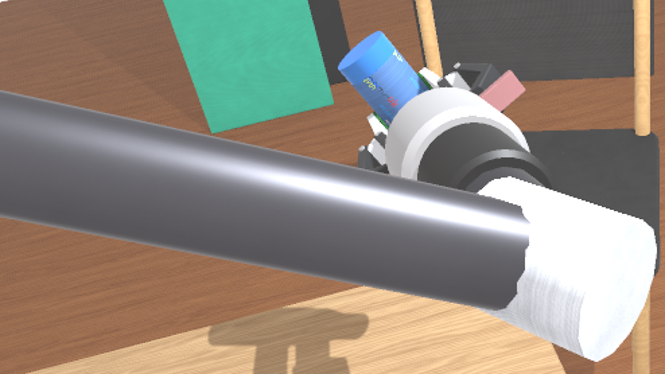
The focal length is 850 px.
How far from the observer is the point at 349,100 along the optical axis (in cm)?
290.8

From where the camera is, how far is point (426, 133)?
0.459 m

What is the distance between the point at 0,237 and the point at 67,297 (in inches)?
18.09

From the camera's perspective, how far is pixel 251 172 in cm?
31.3

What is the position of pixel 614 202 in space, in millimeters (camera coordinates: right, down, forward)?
(478, 25, 1410)

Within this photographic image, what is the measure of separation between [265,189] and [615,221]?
0.427 ft

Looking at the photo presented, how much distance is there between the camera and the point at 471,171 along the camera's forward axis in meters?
0.400

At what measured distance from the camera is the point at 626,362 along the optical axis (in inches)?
66.95

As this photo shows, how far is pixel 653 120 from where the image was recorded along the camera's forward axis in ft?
7.901

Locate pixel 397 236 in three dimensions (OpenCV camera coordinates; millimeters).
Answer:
(24, 18, 314)

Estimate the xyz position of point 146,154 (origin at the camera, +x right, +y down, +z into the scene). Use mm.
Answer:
(-65, -11, 310)

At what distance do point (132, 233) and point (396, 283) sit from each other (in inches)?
3.84

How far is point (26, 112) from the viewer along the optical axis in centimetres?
31.1

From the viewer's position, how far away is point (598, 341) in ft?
1.044

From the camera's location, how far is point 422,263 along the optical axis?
316 mm
